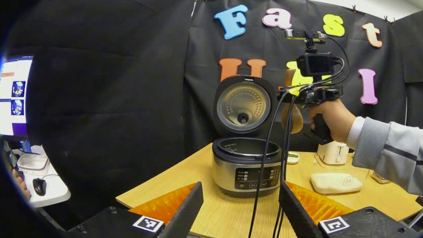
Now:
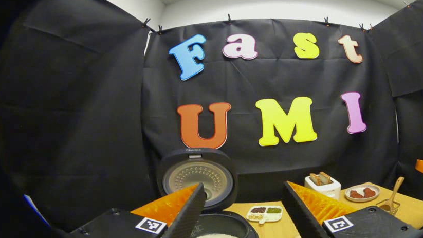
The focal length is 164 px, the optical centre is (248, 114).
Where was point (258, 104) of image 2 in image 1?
[288, 64]
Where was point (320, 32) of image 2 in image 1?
[347, 16]
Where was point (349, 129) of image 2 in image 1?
[362, 99]
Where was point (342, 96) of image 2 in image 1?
[359, 71]
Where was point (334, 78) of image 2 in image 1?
[355, 55]
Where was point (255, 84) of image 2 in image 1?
[287, 49]
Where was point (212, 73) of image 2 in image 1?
[252, 36]
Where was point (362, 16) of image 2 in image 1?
[387, 9]
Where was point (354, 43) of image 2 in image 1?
[377, 30]
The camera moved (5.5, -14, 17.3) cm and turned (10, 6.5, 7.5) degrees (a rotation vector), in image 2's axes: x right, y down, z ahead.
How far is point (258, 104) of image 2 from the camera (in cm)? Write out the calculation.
Match in image 1: (288, 64)
Lens distortion: too large to triangulate
Depth ≈ 87.7 cm
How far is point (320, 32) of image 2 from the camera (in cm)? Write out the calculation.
Match in image 1: (347, 16)
Lens distortion: too large to triangulate
Depth ≈ 97.8 cm
